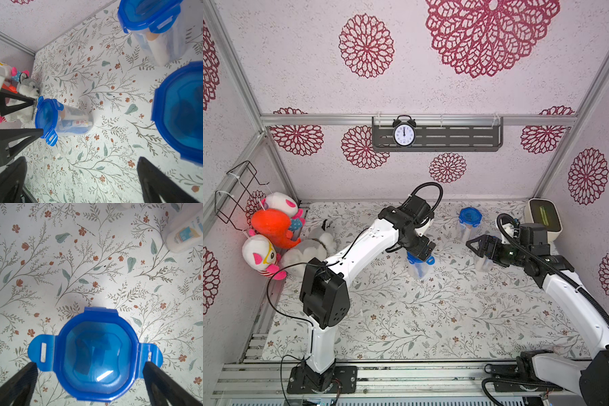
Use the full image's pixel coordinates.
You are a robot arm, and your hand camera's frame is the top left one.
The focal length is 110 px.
Question: Tell me: the back jar at (x=155, y=35) or the point at (x=93, y=133), which is nearer the camera?
Answer: The back jar at (x=155, y=35).

Question: The point at (x=189, y=54) or the point at (x=125, y=71): which one is nearer the camera?
Answer: The point at (x=189, y=54).

Question: Does the point at (x=140, y=166) appear deeper in the image than the point at (x=131, y=113)?
Answer: No.

Question: Determine the distance from the point at (x=93, y=133) to the back jar at (x=155, y=35).
Answer: ~26.2cm.

Question: what is distance of the point at (x=66, y=48) to the camera
Answer: ~51.2cm.

Question: If you measured straight from the point at (x=66, y=48) to the point at (x=115, y=28) with a ruler, what would you get?
Answer: ~24.9cm.

Question: Can you tell how far the point at (x=115, y=28) is from the camera?
Answer: ~37.6cm.

